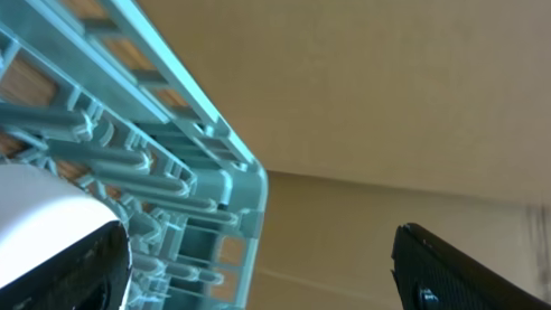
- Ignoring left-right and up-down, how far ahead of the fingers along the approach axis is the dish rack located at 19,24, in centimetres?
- about 11.2 centimetres
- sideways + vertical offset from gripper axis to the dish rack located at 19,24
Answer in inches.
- left 4.9 inches and up 1.3 inches
